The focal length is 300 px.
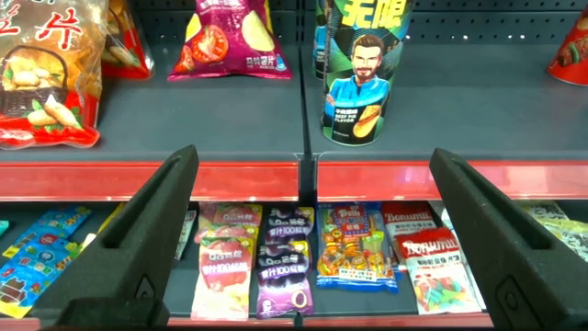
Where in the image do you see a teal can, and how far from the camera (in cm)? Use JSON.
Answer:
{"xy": [362, 74], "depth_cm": 25.1}

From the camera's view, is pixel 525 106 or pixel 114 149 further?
pixel 525 106

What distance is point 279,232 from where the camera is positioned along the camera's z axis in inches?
26.68

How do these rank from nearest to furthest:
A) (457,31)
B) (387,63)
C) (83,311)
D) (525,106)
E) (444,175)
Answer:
(83,311) → (444,175) → (387,63) → (525,106) → (457,31)

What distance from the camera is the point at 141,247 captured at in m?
0.077

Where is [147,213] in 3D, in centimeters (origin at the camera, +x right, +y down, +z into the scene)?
(-4.3, 1.3, 8.8)

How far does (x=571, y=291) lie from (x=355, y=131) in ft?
0.762

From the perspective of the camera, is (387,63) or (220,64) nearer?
(387,63)

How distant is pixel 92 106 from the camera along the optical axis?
0.324 metres

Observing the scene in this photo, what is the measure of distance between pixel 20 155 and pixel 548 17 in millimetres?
750

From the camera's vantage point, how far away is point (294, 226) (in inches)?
26.93

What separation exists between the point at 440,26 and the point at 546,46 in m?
0.183

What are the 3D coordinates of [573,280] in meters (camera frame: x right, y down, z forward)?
(0.063, 0.025, 0.068)

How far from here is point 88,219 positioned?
79.4 centimetres

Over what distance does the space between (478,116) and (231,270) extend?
0.510 meters

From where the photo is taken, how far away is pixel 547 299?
0.218 ft

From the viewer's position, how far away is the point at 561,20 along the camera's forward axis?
491 millimetres

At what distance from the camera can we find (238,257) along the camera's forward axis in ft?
2.076
